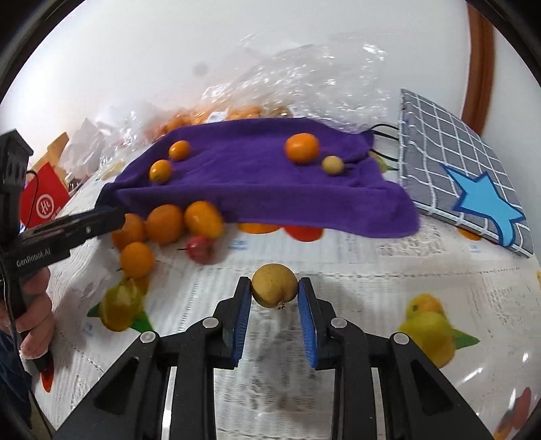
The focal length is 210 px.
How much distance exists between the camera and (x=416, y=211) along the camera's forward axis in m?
0.17

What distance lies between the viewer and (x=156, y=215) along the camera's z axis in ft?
0.57

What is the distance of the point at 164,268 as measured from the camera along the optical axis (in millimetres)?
165

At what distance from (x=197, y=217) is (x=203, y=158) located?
16.5cm

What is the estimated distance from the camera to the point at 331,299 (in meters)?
0.14

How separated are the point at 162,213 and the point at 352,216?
0.556 feet

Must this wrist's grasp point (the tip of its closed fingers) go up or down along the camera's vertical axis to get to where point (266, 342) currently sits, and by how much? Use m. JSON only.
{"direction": "down", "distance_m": 0.035}

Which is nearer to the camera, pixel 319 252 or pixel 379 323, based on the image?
pixel 379 323

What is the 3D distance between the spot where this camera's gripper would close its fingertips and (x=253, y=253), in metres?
0.05

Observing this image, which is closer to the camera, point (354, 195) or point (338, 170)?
point (354, 195)

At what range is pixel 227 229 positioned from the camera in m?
0.19

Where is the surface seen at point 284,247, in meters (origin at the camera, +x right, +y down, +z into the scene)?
(0.009, 0.014, 0.174)

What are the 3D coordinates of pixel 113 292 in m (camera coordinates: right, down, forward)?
(-0.148, 0.058, 0.145)

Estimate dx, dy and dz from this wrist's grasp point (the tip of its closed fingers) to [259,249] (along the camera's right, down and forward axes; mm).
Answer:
(-14, -20, 45)

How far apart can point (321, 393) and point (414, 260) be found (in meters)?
0.13

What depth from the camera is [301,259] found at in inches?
6.44

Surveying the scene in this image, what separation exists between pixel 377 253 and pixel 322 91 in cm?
30.5

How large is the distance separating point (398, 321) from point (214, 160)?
0.955ft

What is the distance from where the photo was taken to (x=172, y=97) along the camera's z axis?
17.57 inches

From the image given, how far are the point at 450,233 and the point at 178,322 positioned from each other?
0.865ft

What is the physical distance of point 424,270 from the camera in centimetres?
14.1

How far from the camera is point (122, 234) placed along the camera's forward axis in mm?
162

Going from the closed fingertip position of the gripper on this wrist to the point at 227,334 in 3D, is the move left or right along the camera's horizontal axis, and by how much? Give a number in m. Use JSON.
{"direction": "left", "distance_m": 0.020}

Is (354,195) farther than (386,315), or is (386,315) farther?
(354,195)

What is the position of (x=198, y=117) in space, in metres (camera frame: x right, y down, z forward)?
(-0.175, -0.262, 0.413)

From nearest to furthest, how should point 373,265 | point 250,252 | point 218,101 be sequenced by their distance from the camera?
1. point 373,265
2. point 250,252
3. point 218,101

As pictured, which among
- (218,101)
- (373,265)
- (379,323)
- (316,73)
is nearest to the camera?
(379,323)
